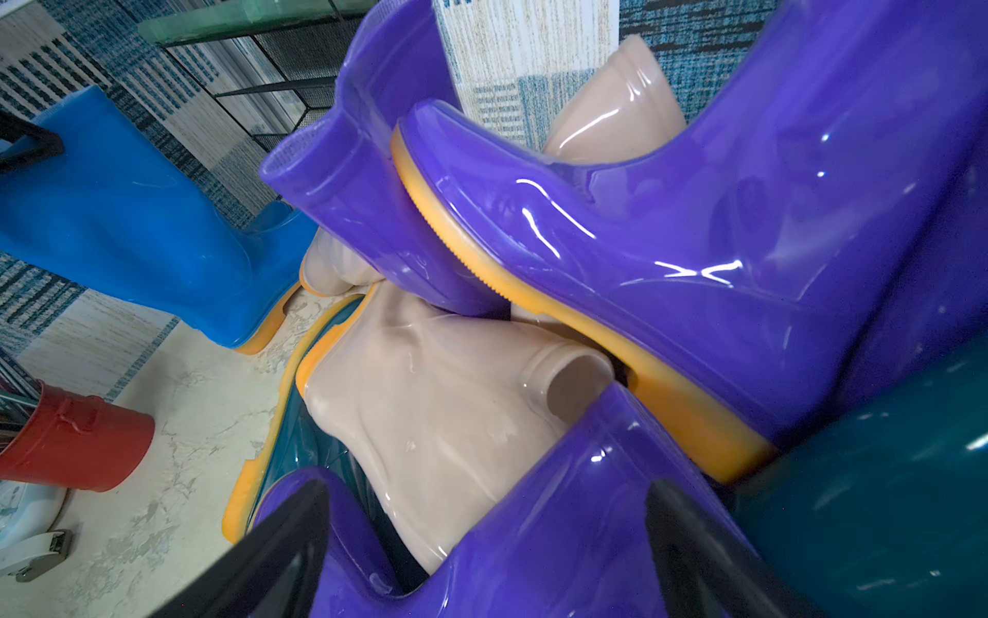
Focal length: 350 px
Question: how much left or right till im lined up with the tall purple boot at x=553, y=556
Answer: Right by 0.027 m.

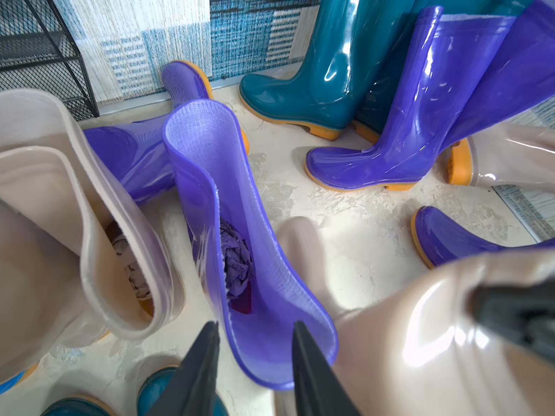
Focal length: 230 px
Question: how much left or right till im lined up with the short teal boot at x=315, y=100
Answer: Right by 0.112 m.

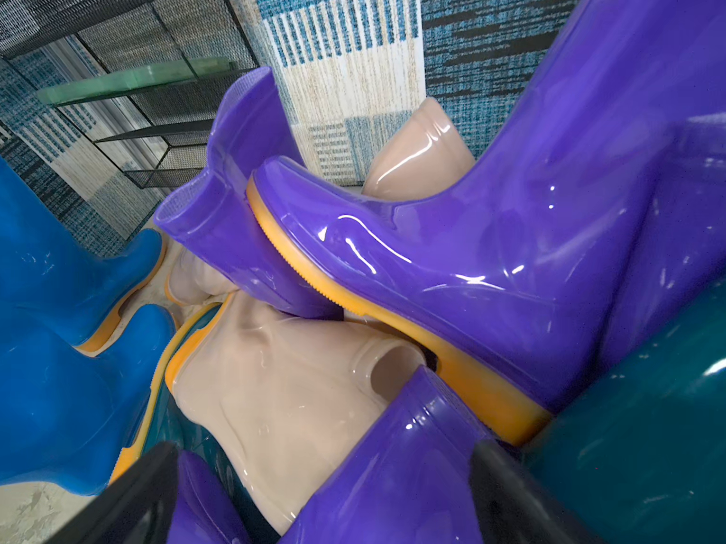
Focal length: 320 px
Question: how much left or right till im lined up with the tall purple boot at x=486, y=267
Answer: Right by 0.084 m.

